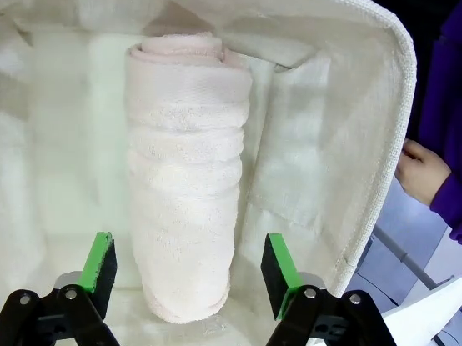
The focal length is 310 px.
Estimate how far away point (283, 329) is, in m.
0.080
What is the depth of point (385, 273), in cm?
129.6
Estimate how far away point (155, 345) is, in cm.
23.0
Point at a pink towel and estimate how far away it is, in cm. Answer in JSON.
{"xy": [188, 173], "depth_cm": 17.5}
